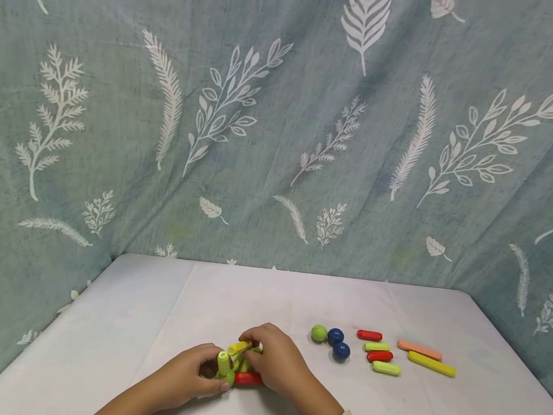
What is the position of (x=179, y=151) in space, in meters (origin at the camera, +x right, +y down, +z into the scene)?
(-0.232, -0.149, 0.670)

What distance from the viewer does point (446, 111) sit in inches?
24.21

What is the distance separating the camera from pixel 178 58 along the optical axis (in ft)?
1.786

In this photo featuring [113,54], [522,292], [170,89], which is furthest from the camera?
[522,292]

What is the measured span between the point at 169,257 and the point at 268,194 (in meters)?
0.367

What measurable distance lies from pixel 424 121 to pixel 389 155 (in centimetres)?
11.0

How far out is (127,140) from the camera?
1.869ft

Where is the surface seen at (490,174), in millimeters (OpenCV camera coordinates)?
(512, -87, 657)

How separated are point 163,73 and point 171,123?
4.17 inches

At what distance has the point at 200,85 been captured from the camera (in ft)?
1.944

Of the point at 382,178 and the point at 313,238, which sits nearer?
the point at 382,178

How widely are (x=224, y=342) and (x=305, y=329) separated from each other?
18.2 cm

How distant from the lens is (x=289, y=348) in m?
0.460

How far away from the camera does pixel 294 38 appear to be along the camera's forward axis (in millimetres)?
560

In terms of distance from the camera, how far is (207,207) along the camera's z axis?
0.741 metres

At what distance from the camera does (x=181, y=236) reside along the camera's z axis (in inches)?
30.92

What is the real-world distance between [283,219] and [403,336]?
1.342 feet

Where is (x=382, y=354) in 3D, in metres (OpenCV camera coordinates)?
(0.218, 0.337, 0.571)

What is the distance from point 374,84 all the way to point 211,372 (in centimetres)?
70.8

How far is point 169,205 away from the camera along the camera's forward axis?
29.78 inches

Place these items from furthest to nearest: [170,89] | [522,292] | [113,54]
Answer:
[522,292] → [170,89] → [113,54]

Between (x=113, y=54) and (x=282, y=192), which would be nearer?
(x=113, y=54)

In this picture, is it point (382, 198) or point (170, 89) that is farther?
point (382, 198)
